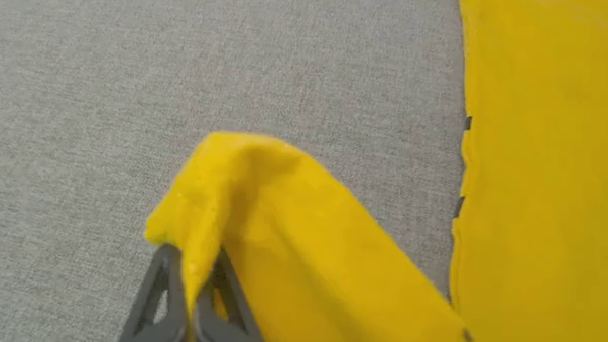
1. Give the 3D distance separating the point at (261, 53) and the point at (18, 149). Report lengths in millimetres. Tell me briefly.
About 115 mm, straight-line.
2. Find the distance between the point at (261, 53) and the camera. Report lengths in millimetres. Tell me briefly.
230 mm.
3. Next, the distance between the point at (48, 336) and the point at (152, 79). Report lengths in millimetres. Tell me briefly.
About 119 mm, straight-line.
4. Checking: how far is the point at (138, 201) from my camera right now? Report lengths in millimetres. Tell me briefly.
166 mm from the camera.
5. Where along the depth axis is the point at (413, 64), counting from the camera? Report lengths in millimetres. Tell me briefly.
Roughly 236 mm from the viewpoint.
